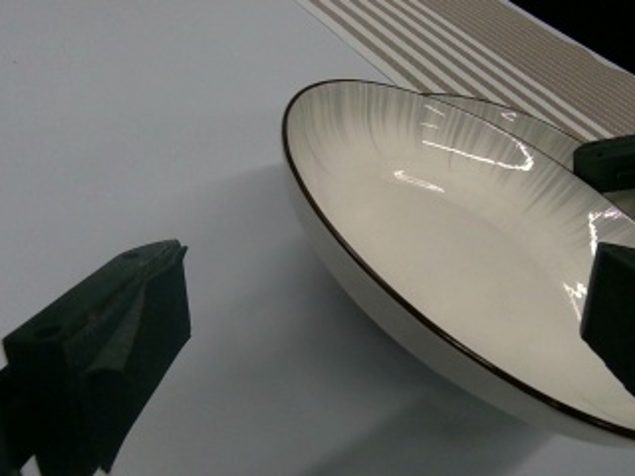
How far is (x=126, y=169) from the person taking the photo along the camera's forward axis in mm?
216

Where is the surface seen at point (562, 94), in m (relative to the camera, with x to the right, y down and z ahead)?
(0.227, -0.133, 0.383)

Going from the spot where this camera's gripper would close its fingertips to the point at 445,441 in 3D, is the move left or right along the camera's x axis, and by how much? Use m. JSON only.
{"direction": "right", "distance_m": 0.032}

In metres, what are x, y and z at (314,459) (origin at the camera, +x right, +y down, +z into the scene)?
(-0.001, 0.075, 0.146)

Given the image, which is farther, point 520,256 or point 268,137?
point 268,137

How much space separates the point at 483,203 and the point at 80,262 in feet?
0.65

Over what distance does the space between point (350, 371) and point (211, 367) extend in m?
0.05

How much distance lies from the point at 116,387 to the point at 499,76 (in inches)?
15.87

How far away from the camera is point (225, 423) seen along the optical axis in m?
0.15

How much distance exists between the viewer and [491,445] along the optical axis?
16.1cm

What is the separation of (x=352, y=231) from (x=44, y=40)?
232 millimetres

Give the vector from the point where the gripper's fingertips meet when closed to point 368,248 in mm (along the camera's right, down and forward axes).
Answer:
(6, -3, 81)

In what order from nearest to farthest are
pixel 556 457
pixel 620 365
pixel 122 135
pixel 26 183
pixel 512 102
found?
pixel 620 365 < pixel 556 457 < pixel 26 183 < pixel 122 135 < pixel 512 102

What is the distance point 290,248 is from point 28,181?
0.394 ft

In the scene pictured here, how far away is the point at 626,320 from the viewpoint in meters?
0.08

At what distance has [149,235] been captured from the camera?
19.4cm

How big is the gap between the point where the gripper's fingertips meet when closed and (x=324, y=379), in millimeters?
72

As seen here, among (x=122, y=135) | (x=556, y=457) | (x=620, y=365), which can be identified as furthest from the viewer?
(x=122, y=135)

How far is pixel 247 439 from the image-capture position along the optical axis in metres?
0.15

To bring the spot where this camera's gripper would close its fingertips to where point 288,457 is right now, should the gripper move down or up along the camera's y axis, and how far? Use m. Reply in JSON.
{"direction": "down", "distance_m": 0.066}

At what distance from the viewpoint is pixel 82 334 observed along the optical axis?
6.2 cm

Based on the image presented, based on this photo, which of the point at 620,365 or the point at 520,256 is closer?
the point at 620,365

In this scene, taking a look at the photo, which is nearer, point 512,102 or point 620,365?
point 620,365

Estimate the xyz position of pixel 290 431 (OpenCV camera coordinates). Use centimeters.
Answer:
(-0.9, 6.7, 15.1)

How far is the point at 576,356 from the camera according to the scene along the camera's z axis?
0.17m

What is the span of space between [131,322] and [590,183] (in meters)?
0.23

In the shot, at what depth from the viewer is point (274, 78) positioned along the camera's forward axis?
30.0 cm
